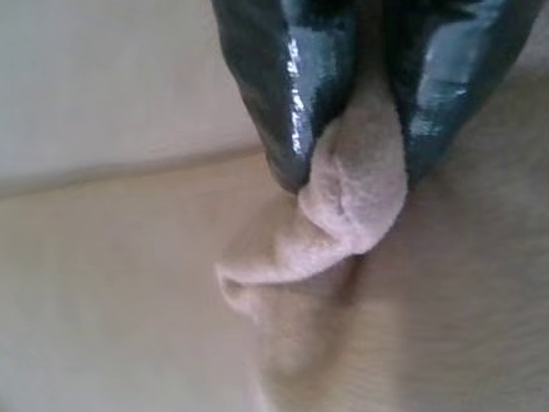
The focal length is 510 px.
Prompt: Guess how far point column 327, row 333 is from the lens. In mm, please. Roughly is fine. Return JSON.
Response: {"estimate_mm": 101}

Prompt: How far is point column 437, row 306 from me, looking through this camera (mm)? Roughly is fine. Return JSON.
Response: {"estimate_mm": 90}

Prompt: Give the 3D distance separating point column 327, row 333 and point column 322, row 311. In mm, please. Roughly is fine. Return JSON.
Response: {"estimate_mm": 5}

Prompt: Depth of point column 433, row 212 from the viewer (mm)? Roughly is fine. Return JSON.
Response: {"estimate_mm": 90}

